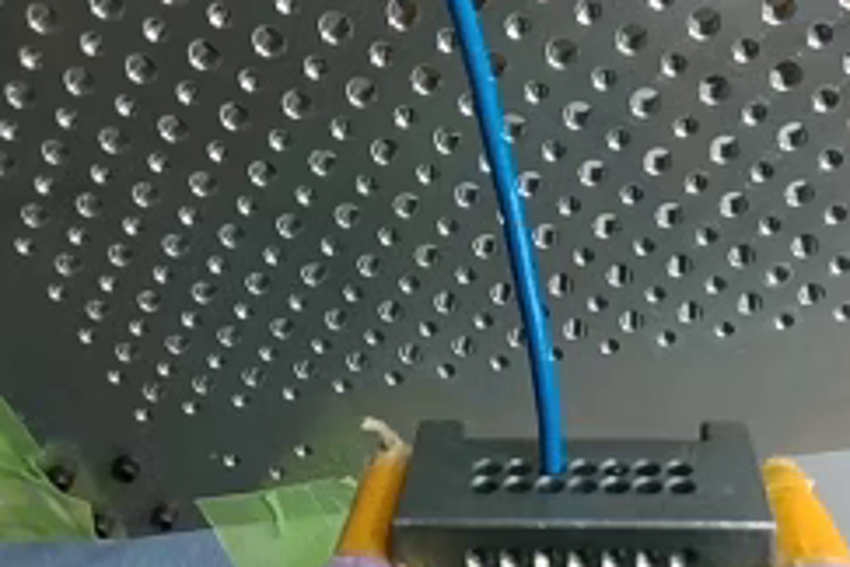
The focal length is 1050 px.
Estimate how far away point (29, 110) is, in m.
0.316
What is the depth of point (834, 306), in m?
0.351
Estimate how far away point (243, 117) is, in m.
0.317
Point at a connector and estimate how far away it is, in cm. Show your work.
Pixel: (582, 495)
Endpoints: (397, 509), (771, 509)
Apparent size = 771 − 397 = 374 px
Real size ≈ 4.0 cm
Distance from the camera = focal length × real size ÷ apparent size = 1050 × 4.0 ÷ 374 = 11.2 cm
